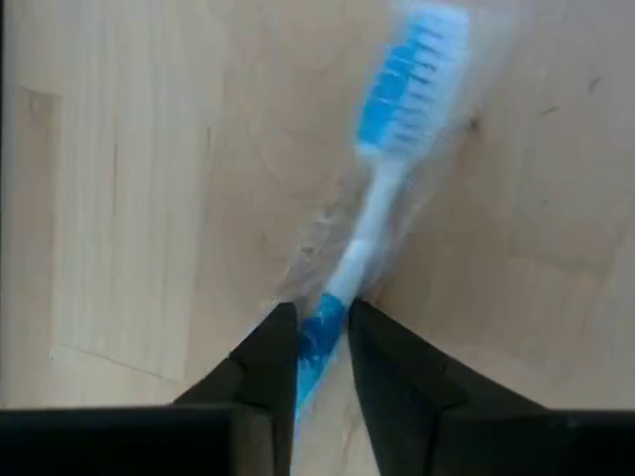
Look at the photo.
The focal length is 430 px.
the blue toothbrush located at [377, 198] depth: 88 millimetres.
point [467, 85] depth: 82 millimetres.
point [101, 251] depth: 99 millimetres.
point [450, 275] depth: 90 millimetres.
point [598, 113] depth: 80 millimetres.
